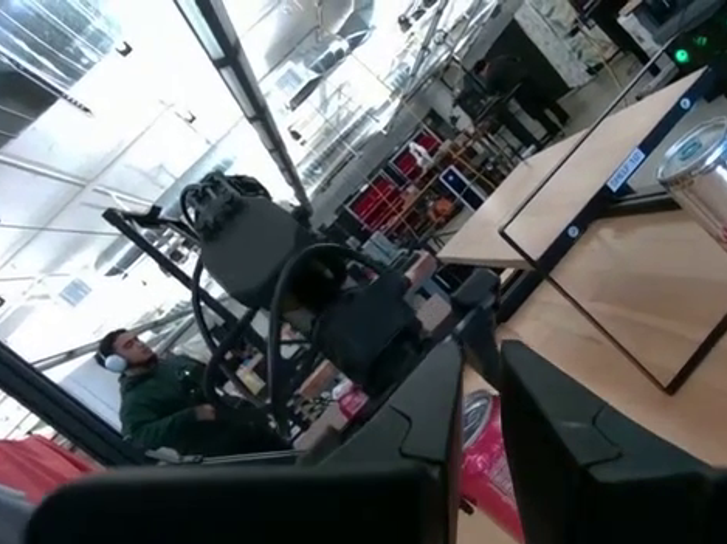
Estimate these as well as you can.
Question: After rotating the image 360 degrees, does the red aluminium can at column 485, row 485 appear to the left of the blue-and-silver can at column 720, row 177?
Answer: yes

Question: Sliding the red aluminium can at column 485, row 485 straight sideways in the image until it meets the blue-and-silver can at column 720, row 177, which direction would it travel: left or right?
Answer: right

